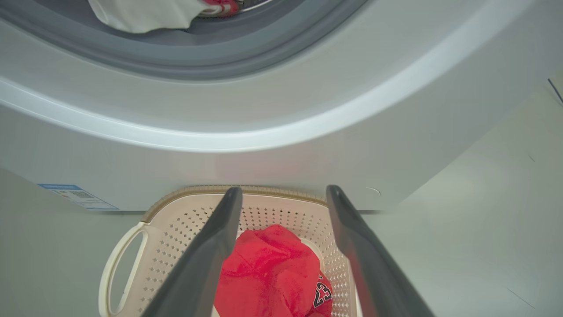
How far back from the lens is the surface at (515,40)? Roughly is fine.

Somewhere near 15 cm.

